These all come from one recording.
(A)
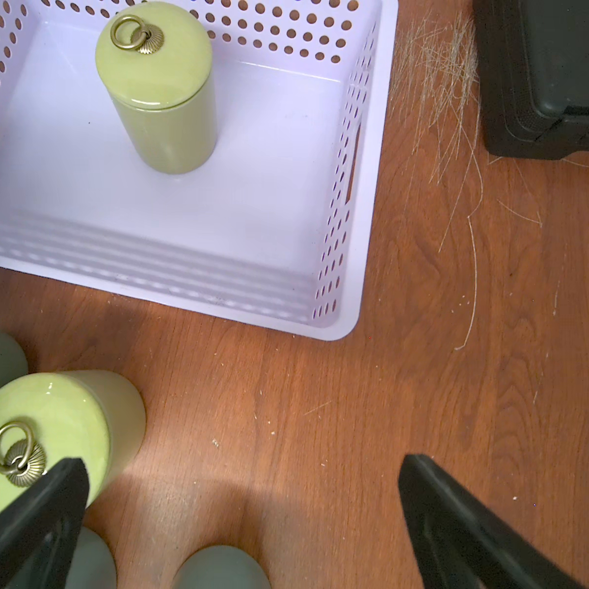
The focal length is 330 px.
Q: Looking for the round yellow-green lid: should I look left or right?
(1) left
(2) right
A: (1)
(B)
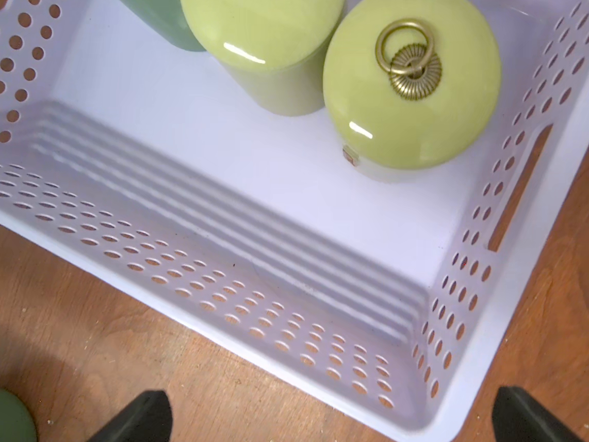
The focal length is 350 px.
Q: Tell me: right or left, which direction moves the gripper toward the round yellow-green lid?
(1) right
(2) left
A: (1)
